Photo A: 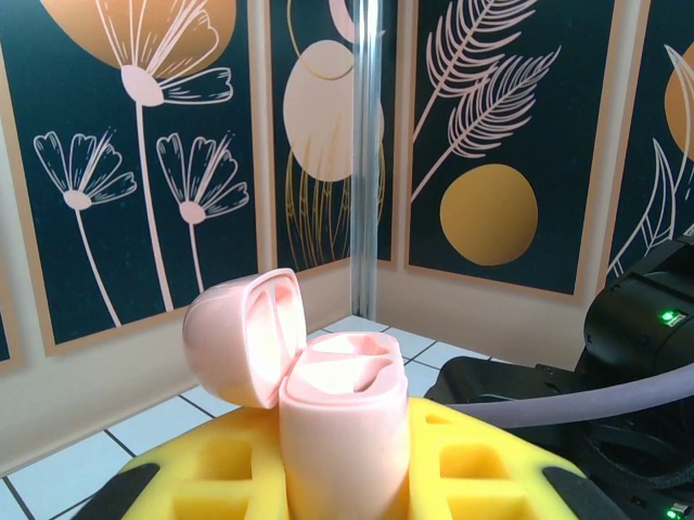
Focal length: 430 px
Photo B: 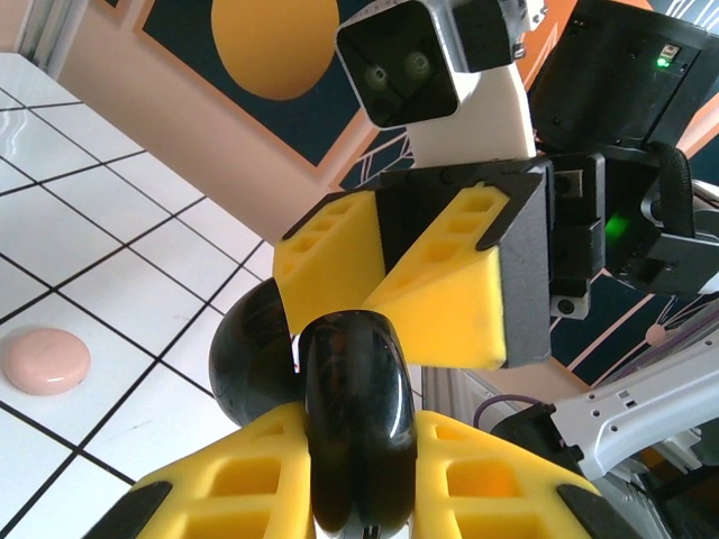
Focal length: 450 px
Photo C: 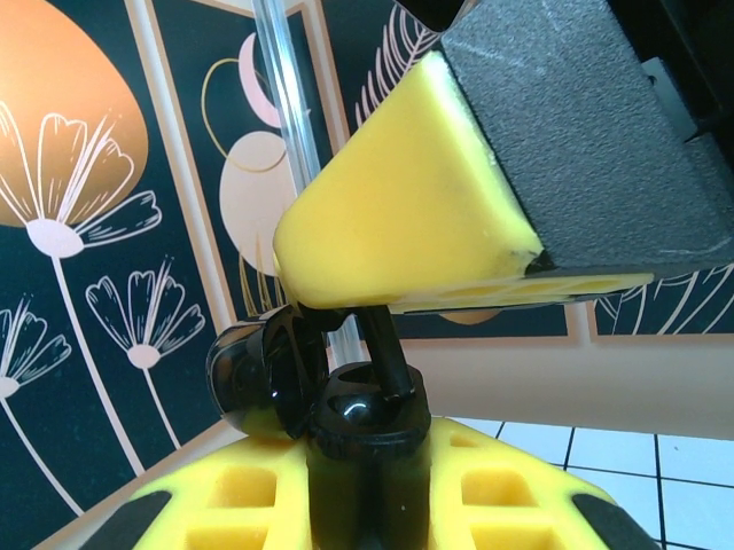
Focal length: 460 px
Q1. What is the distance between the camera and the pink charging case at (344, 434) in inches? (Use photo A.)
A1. 2.3 inches

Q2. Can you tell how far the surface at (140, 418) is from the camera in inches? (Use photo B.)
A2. 12.9 inches

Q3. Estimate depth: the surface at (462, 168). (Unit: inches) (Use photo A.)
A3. 30.3 inches

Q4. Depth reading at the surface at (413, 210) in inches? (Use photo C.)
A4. 2.5 inches

